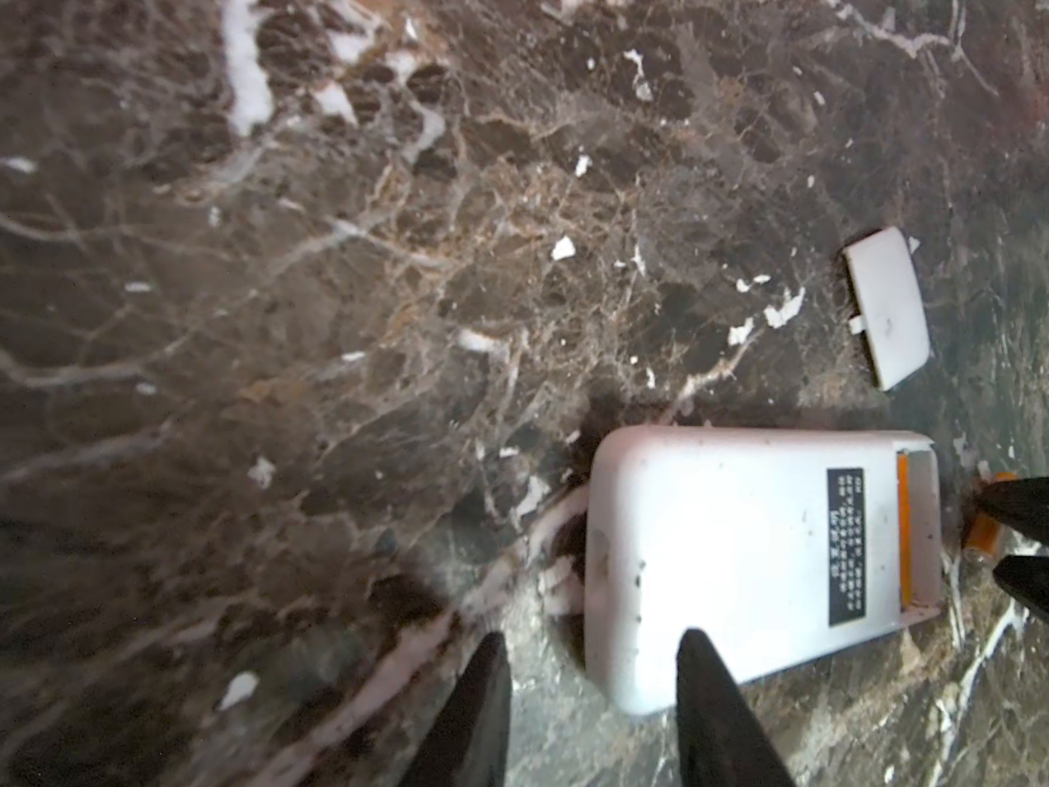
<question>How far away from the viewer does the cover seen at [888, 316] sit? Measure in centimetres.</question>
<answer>Its depth is about 19.3 centimetres.</answer>
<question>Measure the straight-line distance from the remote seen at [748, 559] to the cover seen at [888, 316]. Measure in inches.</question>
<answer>Straight line: 4.3 inches.</answer>
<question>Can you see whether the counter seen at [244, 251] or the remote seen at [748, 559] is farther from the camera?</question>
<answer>The remote lies farther out.</answer>
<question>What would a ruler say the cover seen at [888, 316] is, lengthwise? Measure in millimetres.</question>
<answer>My estimate is 50 millimetres.</answer>
